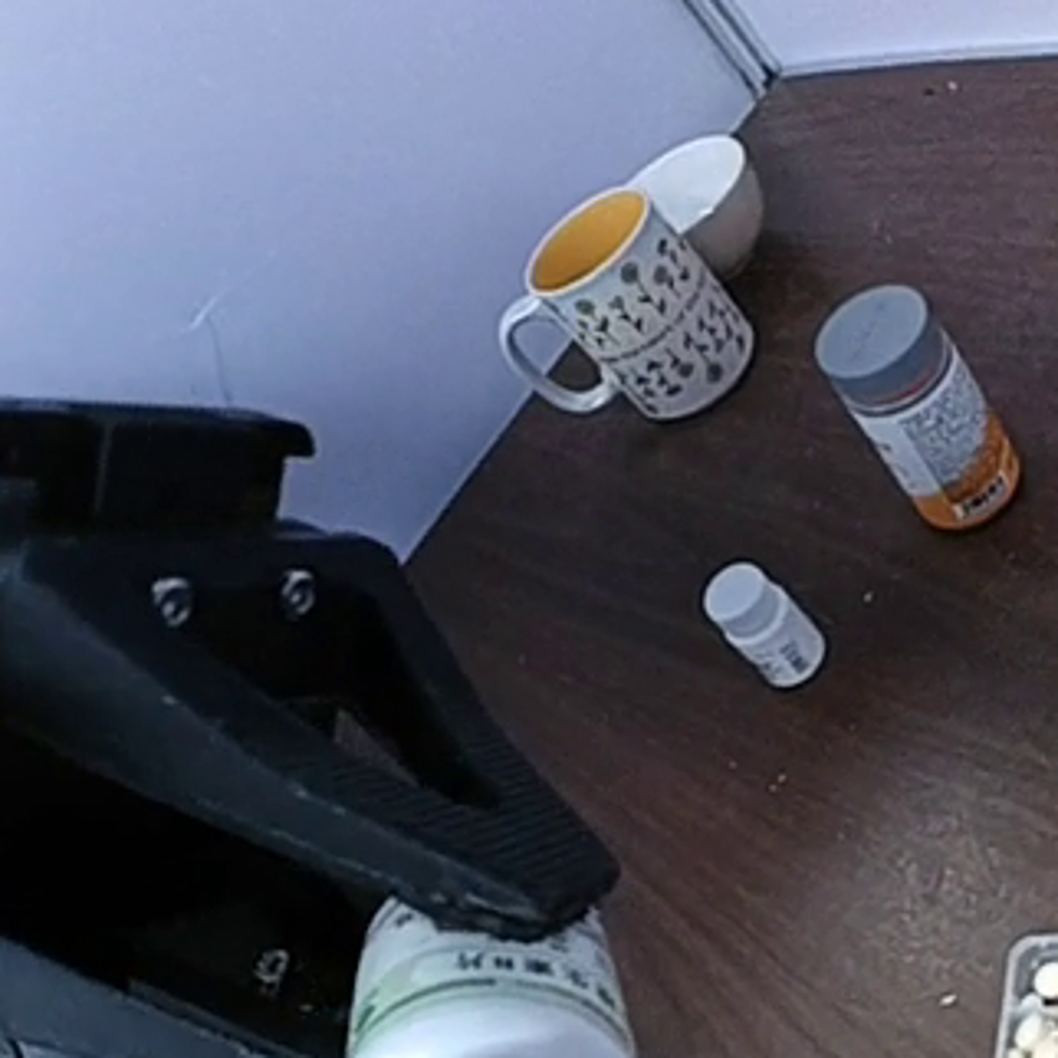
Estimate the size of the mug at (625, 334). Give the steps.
Actual size ≈ 13.6 cm
Edge pixels: (544, 240), (692, 412)
Size in the image = √((692 - 544)² + (412 - 240)²) = 227 px
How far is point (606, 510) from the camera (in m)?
0.662
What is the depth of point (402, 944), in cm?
11.1
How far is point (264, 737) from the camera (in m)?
0.119
